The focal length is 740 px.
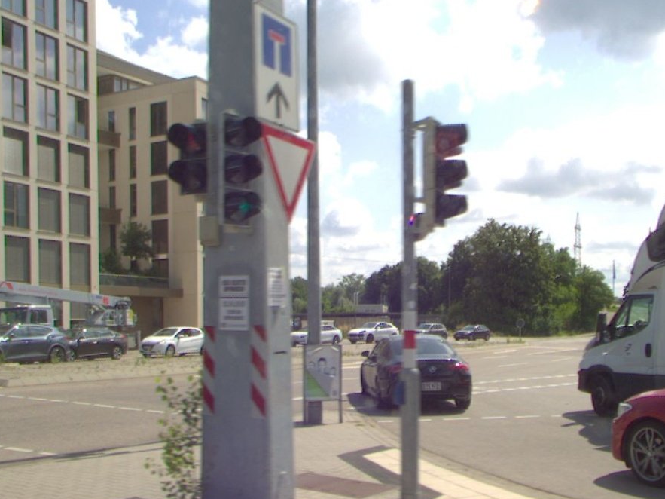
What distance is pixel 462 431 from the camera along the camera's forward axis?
36.3 ft

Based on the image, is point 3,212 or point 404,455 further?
point 3,212

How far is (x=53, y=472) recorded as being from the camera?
770 centimetres

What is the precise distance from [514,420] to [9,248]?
1807 inches

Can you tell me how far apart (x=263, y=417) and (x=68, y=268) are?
172ft

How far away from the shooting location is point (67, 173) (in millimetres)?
55447

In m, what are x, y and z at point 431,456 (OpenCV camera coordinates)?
(1.21, 2.44, 8.86)

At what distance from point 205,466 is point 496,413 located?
23.0ft

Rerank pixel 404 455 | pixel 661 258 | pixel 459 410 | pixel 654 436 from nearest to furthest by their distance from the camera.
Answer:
pixel 654 436 < pixel 404 455 < pixel 661 258 < pixel 459 410

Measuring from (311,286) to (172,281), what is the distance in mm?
58793

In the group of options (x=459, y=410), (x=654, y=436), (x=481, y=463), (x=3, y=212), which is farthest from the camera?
(x=3, y=212)

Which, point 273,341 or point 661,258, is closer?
point 273,341

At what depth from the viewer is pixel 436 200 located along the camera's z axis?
5.92 meters

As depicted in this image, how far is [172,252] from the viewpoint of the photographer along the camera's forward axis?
69.4m

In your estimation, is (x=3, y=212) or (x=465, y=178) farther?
(x=3, y=212)

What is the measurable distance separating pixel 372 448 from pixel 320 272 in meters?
3.59

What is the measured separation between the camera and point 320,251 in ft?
40.4

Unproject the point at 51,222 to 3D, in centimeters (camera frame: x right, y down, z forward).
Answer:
(-2011, -176, 5384)

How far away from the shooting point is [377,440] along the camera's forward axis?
10084 mm

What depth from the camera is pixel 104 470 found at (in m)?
7.84

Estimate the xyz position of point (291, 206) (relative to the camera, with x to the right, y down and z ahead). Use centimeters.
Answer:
(-34, -33, 625)

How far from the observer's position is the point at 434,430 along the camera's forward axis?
11150mm

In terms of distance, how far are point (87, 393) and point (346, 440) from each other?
8.59 m
